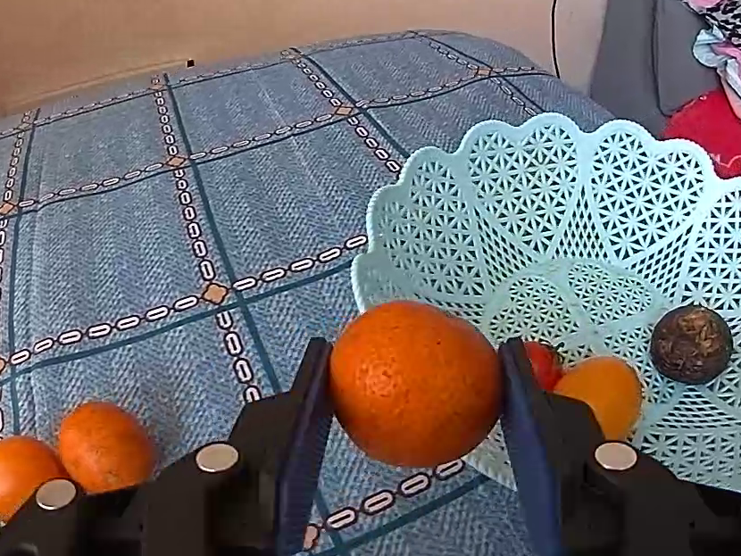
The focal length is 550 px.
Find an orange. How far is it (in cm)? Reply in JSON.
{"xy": [415, 379], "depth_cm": 10.1}
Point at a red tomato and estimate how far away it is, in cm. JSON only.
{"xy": [549, 363], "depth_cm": 21.6}
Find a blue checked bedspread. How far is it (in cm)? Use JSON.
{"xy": [152, 246], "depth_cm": 28.6}
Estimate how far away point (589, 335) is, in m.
0.253
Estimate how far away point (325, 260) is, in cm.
29.2
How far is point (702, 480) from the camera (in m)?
0.163
